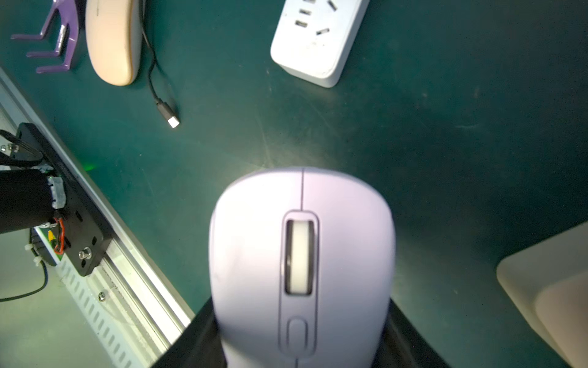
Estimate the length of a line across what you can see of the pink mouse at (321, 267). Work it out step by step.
Real size ≈ 5.7 cm
Opposite edges: (209, 267), (393, 267)
Apparent size = 393 - 209 = 184 px
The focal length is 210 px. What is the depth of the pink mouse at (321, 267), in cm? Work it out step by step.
Depth = focal length × real size / apparent size = 210 × 5.7 / 184 = 6.5 cm
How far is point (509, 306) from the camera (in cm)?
12.1
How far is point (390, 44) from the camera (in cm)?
13.4
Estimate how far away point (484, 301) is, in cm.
12.5
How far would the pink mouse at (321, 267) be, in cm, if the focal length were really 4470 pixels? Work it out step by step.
Depth = focal length × real size / apparent size = 4470 × 5.7 / 184 = 138.5 cm
